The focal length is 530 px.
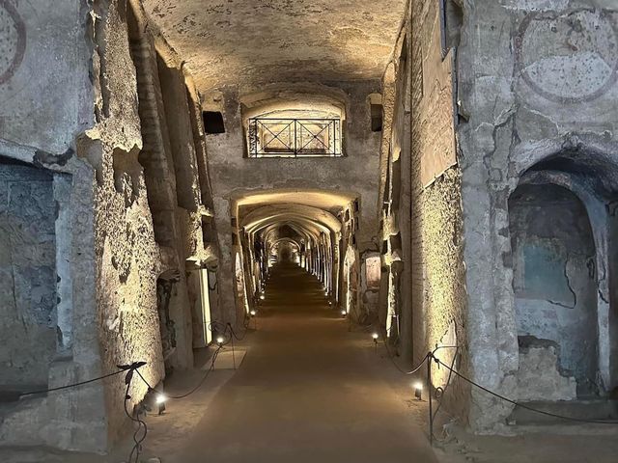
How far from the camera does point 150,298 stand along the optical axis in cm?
748

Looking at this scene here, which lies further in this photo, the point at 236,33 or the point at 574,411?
the point at 236,33

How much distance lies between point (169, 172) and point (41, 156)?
3570mm

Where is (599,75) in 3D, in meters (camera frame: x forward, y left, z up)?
(5.71, -3.16, 1.70)

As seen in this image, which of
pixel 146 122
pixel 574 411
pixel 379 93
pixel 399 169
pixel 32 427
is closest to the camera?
pixel 32 427

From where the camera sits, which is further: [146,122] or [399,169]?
[399,169]

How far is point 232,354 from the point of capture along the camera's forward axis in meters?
10.9

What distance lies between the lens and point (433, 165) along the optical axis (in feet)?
23.7

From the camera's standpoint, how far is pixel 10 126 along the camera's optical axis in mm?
5465

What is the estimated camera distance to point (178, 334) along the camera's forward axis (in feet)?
30.1

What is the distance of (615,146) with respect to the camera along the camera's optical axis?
18.7ft

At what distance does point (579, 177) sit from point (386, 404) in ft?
13.1

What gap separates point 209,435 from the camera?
626 centimetres

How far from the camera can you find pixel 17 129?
5.48 metres

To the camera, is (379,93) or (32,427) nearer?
(32,427)

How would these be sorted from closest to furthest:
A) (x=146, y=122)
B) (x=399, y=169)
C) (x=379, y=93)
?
1. (x=146, y=122)
2. (x=399, y=169)
3. (x=379, y=93)

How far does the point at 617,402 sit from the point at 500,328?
220 cm

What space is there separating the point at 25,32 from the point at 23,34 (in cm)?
3

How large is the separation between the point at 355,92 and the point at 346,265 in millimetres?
6355

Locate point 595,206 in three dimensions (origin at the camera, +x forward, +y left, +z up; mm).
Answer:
(6898, -3761, 323)

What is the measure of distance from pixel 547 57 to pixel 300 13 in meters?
4.75

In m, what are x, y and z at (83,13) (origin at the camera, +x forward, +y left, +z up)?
(5.65, 2.43, 2.34)

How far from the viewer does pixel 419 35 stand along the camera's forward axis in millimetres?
7906
